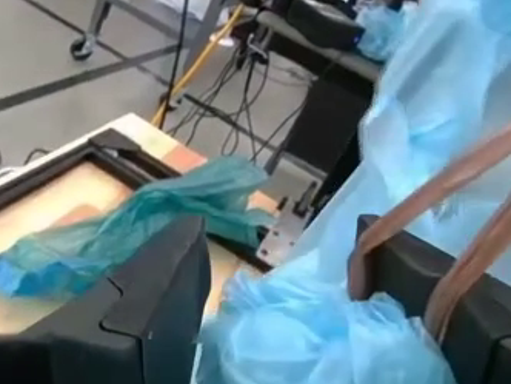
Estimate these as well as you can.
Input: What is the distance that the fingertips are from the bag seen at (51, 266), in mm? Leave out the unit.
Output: 416
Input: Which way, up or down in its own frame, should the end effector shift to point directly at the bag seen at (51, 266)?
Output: down
